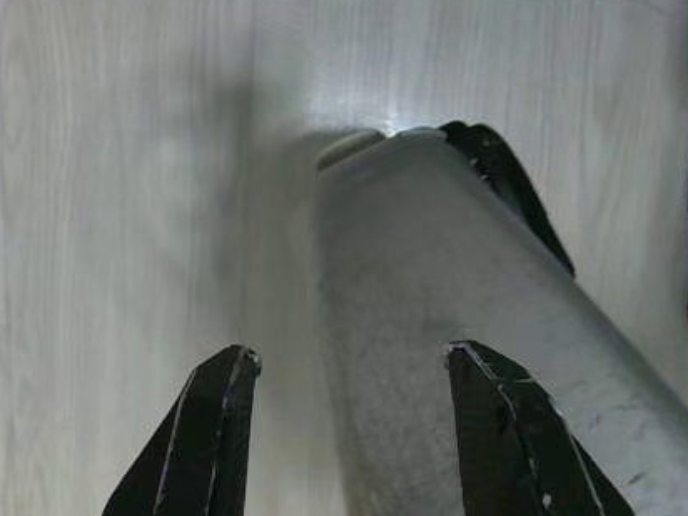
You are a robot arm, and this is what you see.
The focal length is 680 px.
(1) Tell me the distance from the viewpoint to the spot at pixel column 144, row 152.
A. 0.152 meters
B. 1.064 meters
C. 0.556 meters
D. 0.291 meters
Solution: C
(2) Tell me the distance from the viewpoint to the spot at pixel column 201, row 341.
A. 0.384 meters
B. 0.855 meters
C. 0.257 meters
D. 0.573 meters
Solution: D
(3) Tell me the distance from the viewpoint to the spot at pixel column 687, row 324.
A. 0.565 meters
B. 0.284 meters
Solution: A
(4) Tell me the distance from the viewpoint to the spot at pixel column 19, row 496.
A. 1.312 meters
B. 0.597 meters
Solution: B
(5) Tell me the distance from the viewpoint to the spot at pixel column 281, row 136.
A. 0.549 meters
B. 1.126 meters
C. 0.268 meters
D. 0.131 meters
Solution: A
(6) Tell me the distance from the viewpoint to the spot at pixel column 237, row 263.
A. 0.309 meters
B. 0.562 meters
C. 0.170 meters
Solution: B
